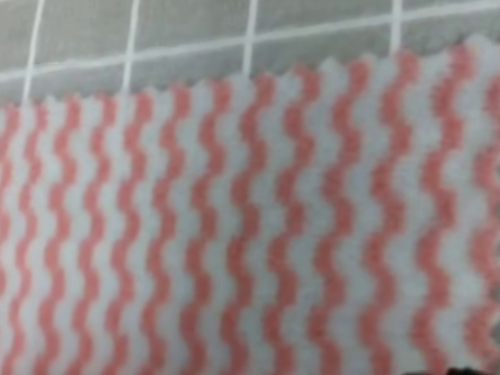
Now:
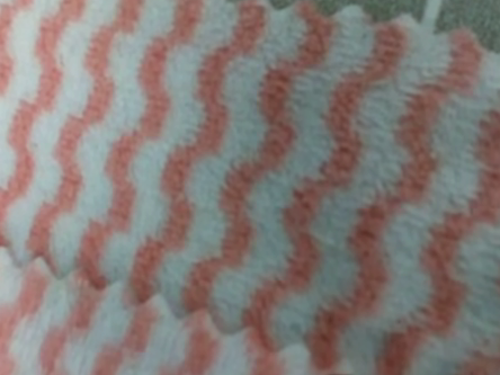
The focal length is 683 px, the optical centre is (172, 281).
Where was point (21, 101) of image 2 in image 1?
[123, 183]
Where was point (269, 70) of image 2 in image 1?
[288, 122]
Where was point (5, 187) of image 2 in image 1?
[119, 240]
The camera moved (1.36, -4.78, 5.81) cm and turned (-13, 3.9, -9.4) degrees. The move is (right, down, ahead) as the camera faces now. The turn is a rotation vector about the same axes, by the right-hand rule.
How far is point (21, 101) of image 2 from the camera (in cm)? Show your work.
In image 1: (123, 183)
Lens distortion: small
Corrected for the turn = (123, 183) rotated by (13, -3.9, 9.4) degrees = (103, 5)
Shift in y = 5 - 101 = -96 px
Pixels from centre = 5 - 281 = -276 px
Depth = (focal length × move down - pixels from centre × move ahead) / shift = (683 × (-4.78) - (-276) × 5.81) / (-96) = (-3264.74 - (-1603.56)) / (-96) = -1661.18 / (-96) = 17.3 cm
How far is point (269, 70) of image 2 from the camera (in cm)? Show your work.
In image 1: (288, 122)
Lens distortion: small
Corrected for the turn = (288, 122) rotated by (13, -3.9, 9.4) degrees = (287, -31)
Shift in y = -31 - 70 = -101 px
Pixels from centre = -31 - 281 = -312 px
Depth = (focal length × move down - pixels from centre × move ahead) / shift = (683 × (-4.78) - (-312) × 5.81) / (-101) = (-3264.74 - (-1812.72)) / (-101) = -1452.02 / (-101) = 14.4 cm
